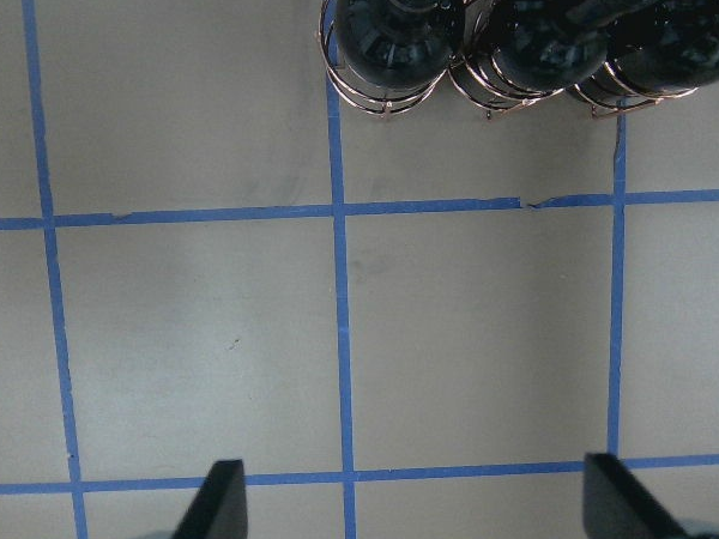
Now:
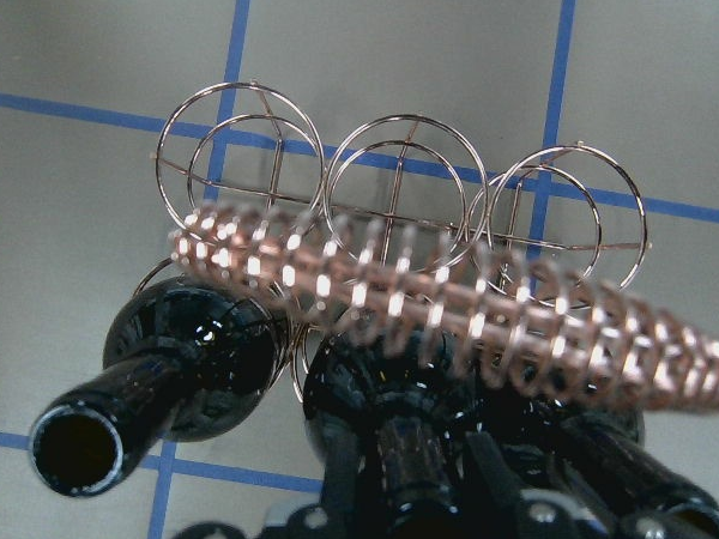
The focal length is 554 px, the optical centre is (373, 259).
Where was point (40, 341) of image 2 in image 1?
[210, 127]
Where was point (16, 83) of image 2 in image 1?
out of view
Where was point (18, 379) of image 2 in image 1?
[200, 163]
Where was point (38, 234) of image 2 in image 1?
[186, 32]
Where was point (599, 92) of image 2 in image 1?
out of view
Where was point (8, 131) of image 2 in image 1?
out of view
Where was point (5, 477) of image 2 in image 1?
[208, 246]
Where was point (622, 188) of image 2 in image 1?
out of view
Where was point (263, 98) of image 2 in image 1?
out of view
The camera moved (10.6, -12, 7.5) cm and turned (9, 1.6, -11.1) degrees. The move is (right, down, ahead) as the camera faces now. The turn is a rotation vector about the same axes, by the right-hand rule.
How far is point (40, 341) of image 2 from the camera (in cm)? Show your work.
Same point in image 1: (210, 127)
Lens distortion: small
Without the rotation = (210, 127) rotated by (-9, -1.6, 11.1) degrees = (218, 186)
Shift in x = 218 - 40 = 178 px
Pixels from centre = 218 - 373 = -155 px
Depth = (focal length * move right - pixels from centre * move ahead) / shift = (554 * 10.6 - (-155) * 7.5) / 178 = (5872.4 - (-1162.5)) / 178 = 7034.9 / 178 = 39.5 cm
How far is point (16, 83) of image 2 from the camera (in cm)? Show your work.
Same point in image 1: out of view, so can't triangulate
Depth by eye ≈ 39.4 cm
